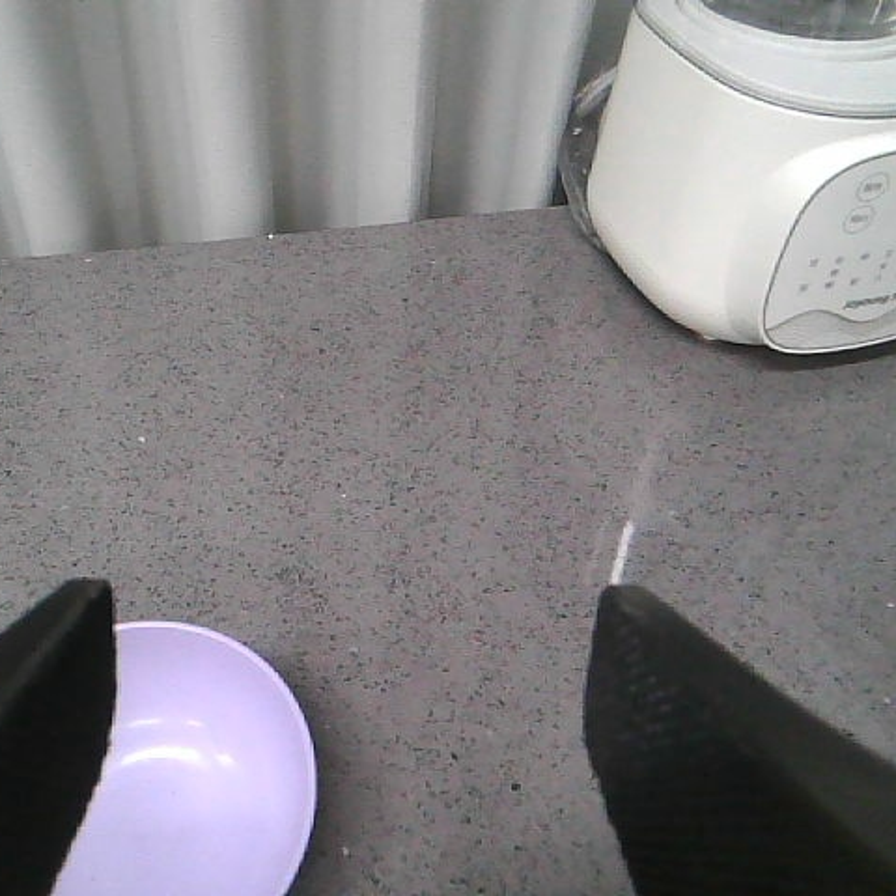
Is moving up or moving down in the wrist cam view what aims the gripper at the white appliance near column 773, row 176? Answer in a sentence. In the camera picture, the jaws need to travel toward the white appliance near column 773, row 176 by going up.
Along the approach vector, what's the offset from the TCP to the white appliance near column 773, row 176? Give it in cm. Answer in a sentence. The along-axis distance from the fingertips to the white appliance near column 773, row 176 works out to 39.1 cm.
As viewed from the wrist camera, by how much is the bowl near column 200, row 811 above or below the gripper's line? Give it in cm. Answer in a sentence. Measured in the wrist cam image, the bowl near column 200, row 811's vertical distance from the end effector's aim line is 20.2 cm down.
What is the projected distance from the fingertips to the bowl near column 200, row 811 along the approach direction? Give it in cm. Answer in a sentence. Along the tool axis, the bowl near column 200, row 811 sits beyond the tool tip by 18.4 cm.
